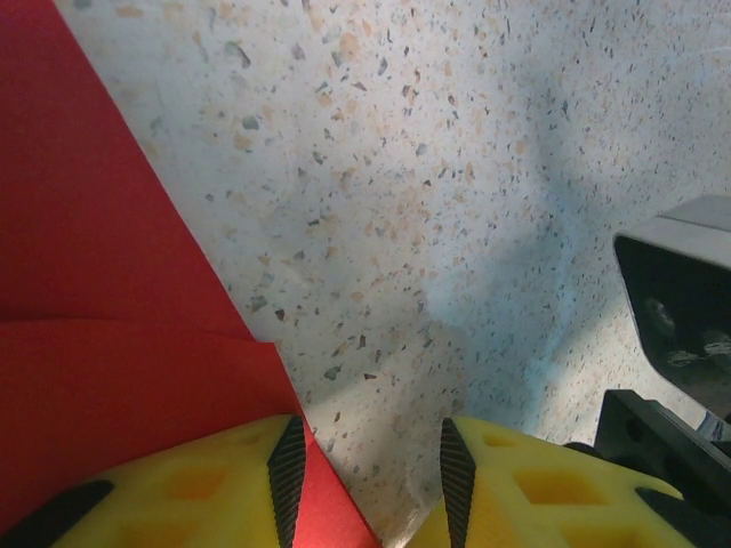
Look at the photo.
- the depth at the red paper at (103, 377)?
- Roughly 0.065 meters
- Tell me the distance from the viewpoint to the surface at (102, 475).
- Roughly 0.065 meters
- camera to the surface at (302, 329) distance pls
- Roughly 0.091 meters
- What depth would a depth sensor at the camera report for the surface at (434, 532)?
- Roughly 0.113 meters
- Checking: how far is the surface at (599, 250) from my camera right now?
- Roughly 0.184 meters
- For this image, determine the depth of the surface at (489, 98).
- Roughly 0.115 meters
